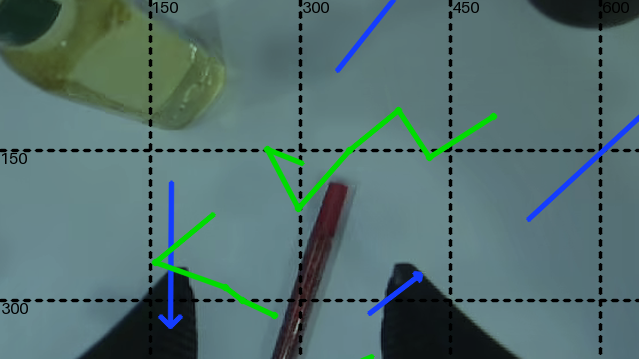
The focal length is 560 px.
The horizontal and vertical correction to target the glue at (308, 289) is 2cm right and 13cm down.
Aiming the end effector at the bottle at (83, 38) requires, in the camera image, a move up.
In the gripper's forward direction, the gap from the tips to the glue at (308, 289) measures 17cm.
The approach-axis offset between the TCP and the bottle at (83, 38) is 15cm.
